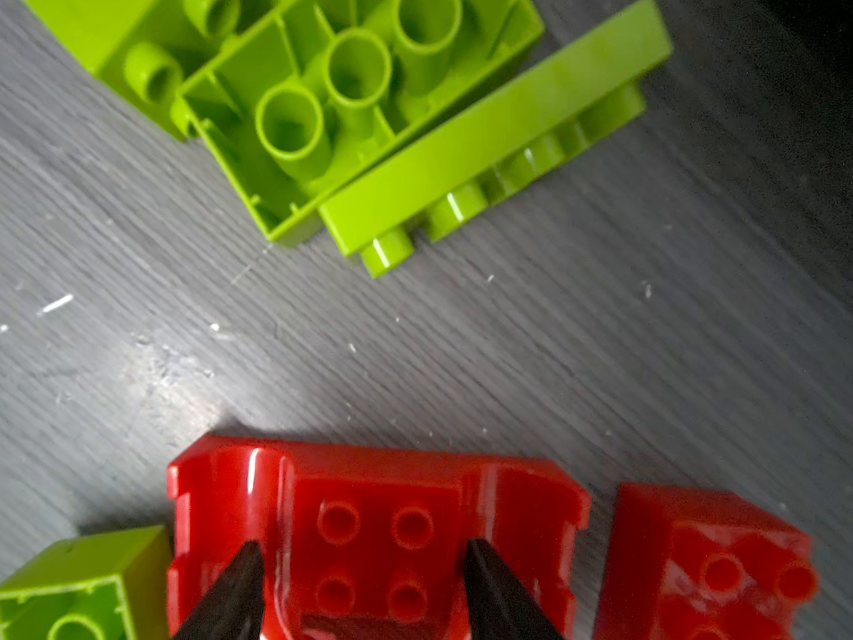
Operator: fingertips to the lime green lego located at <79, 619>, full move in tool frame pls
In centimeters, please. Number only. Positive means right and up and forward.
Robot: -6.8, -0.5, -1.2
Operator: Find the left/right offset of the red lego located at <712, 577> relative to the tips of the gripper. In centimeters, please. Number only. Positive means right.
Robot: 7.4
